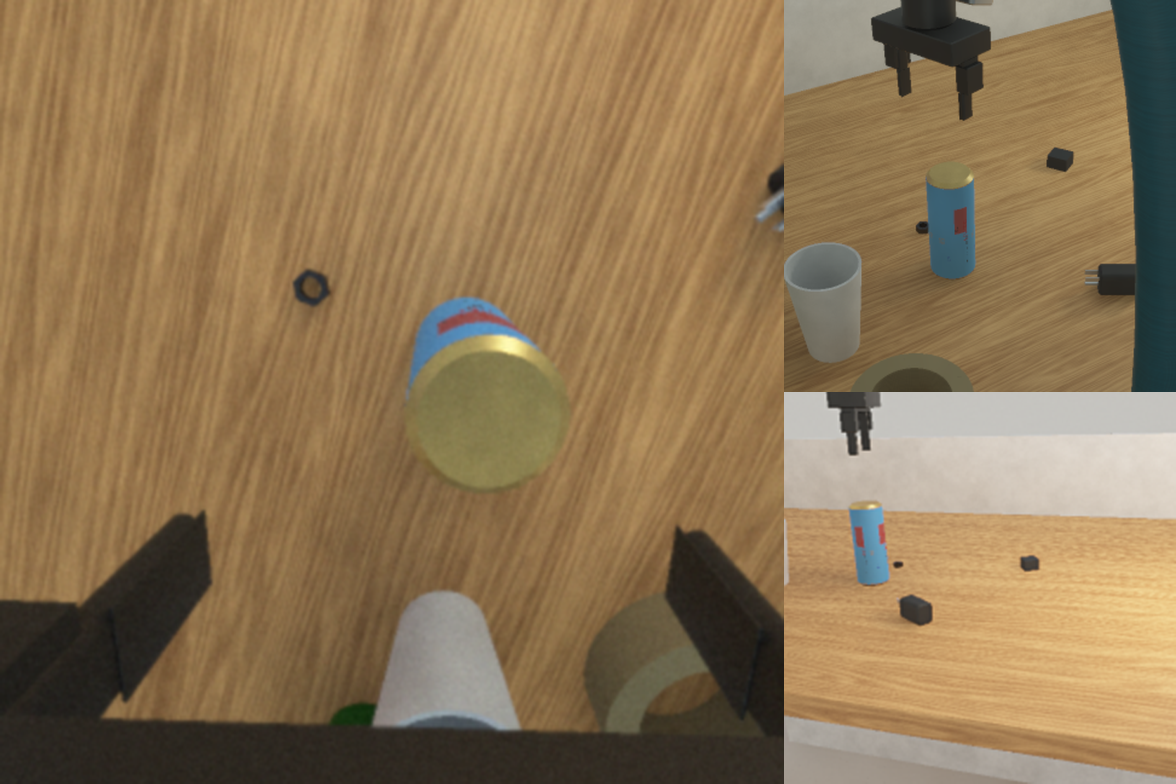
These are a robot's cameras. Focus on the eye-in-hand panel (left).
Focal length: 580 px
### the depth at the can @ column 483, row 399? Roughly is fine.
Estimated at 177 mm.

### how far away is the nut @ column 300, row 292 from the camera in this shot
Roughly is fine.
300 mm or so.

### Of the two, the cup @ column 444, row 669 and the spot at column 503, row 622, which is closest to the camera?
The cup @ column 444, row 669, by the look of it.

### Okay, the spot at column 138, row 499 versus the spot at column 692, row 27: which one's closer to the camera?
the spot at column 692, row 27

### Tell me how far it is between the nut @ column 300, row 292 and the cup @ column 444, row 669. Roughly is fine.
~198 mm

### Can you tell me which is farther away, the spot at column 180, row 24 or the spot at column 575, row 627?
That's the spot at column 575, row 627.

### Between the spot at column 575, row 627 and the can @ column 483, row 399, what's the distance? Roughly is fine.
The distance is about 239 mm.

